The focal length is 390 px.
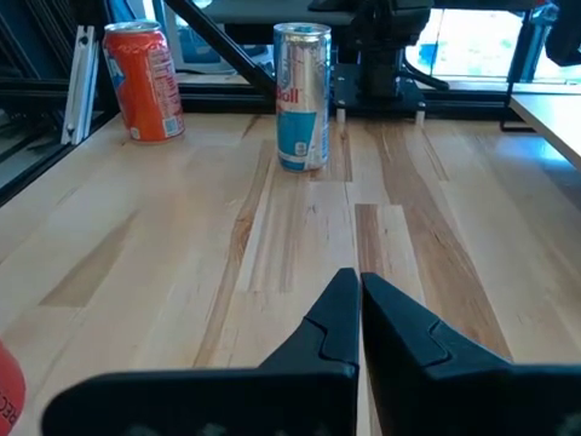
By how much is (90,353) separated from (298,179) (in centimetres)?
23.4

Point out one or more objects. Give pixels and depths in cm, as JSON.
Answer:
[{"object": "orange can", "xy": [143, 79], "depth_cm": 42.6}, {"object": "slim blue-and-silver can", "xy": [301, 93], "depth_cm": 36.3}]

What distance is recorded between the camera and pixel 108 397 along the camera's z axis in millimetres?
36

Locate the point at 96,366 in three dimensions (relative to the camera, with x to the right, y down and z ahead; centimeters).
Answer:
(-10.9, 8.4, 23.3)

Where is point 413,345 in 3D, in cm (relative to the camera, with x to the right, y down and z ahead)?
(2.0, 2.1, 6.3)

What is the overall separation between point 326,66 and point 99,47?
312 millimetres

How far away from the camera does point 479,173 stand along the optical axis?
1.316 ft

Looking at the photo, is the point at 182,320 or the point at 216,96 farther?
the point at 216,96

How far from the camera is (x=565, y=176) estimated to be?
15.40 inches

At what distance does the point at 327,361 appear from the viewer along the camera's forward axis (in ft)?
0.194

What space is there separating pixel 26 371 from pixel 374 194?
0.289 metres

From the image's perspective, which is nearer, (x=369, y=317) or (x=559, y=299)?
(x=369, y=317)

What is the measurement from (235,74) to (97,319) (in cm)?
46.5

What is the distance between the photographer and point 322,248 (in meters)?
0.310

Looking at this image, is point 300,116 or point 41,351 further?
point 300,116

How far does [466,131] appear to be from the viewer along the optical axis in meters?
0.492

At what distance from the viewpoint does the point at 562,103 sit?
44.7cm

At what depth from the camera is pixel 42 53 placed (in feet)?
7.992
